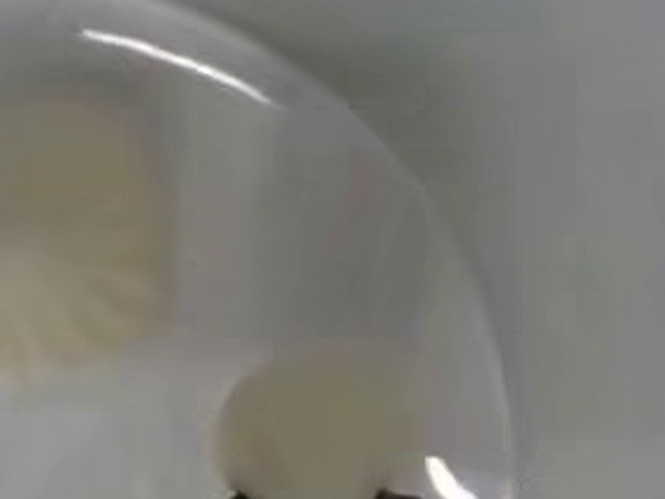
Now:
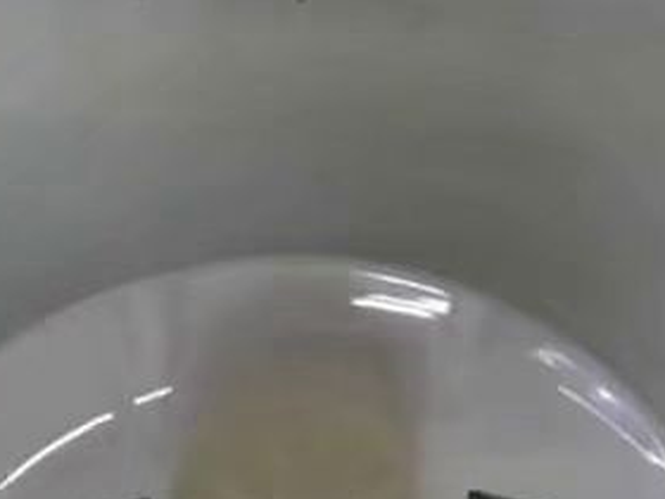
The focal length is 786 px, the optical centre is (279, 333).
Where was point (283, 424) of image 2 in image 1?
[34, 154]
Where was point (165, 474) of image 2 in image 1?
out of view
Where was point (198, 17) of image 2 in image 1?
out of view
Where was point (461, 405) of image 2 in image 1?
[221, 147]
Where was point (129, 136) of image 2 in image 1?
out of view
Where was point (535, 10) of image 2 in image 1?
out of view
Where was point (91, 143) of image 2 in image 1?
out of view
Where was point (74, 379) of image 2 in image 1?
out of view
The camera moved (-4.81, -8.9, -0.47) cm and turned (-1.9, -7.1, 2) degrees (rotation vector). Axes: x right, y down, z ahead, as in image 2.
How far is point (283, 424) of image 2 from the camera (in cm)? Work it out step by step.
In image 1: (34, 154)
Lens distortion: small
With the camera's turn undone = (34, 154) rotated by (1.9, 7.1, -2) degrees = (130, 139)
Shift in y = 139 - 424 = -285 px
Pixels from centre = 139 - 333 = -194 px
Depth = (focal length * move down - pixels from centre * move ahead) / shift = (786 * (-8.9) - (-194) * (-0.47)) / (-285) = (-6995.4 - 91.18) / (-285) = -7086.58 / (-285) = 24.9 cm
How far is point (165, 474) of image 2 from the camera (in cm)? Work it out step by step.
In image 1: out of view, so can't triangulate
Depth: about 24.8 cm
